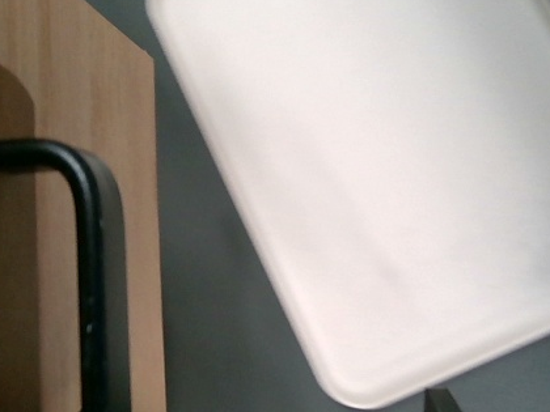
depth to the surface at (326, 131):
15.3 inches
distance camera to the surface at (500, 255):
14.0 inches
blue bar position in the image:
no blue bar in this image
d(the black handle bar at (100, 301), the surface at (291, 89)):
11.8 inches
